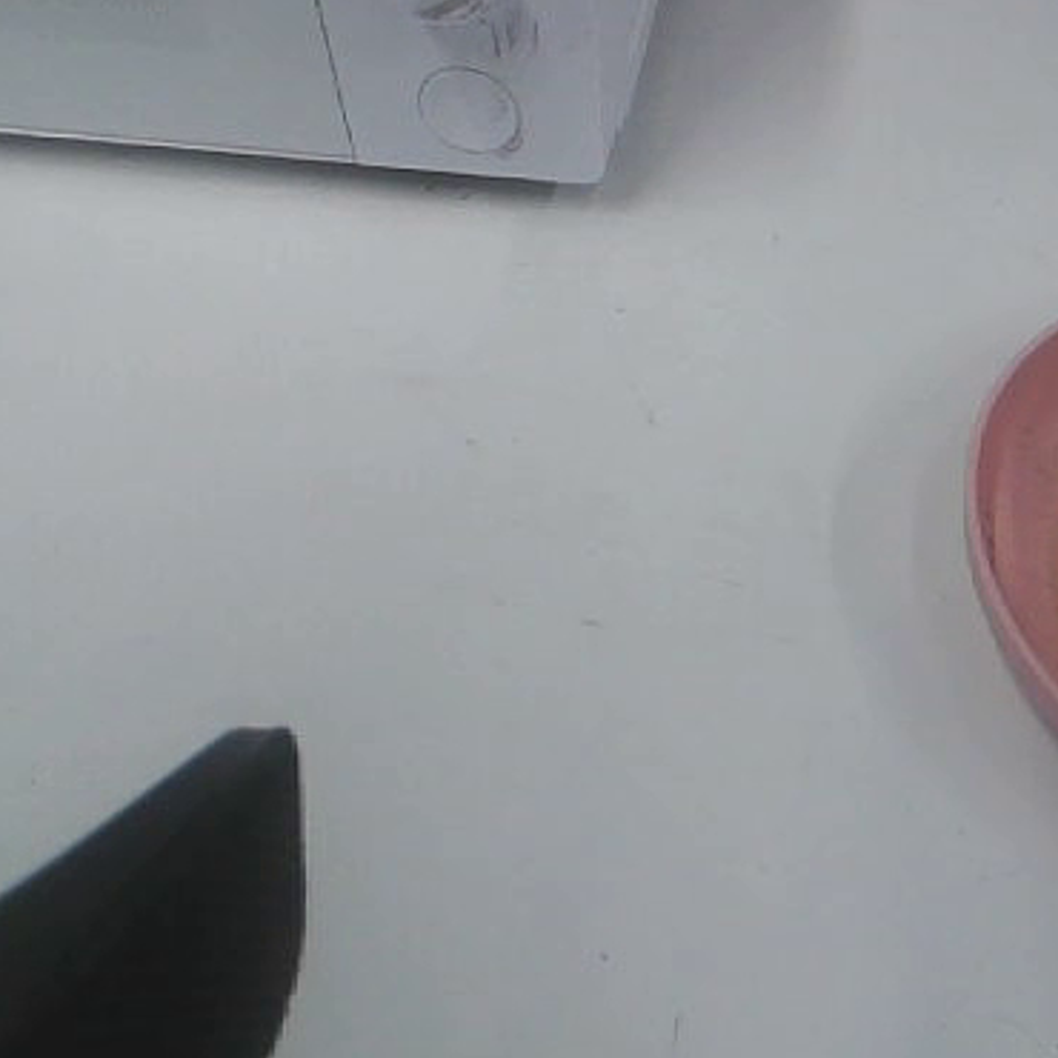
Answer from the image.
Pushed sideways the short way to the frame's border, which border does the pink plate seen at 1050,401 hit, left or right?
Right
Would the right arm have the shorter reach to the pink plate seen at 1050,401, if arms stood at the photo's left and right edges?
Yes
